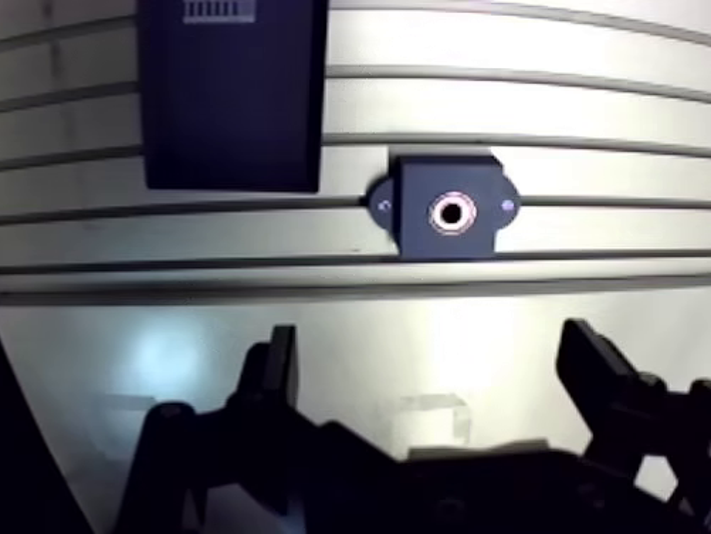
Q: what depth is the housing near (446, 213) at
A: 404 millimetres.
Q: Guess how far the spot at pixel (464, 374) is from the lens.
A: 493 millimetres.
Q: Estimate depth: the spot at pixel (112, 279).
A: 437 millimetres.
